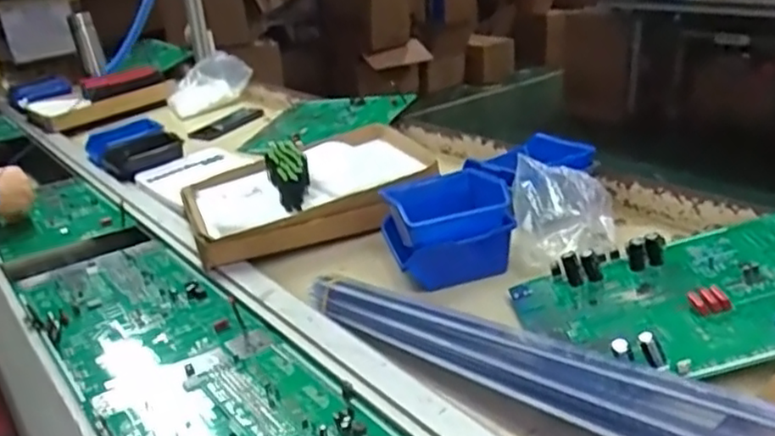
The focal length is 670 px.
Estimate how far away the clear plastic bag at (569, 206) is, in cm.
74.3
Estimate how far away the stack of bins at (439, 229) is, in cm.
76.5
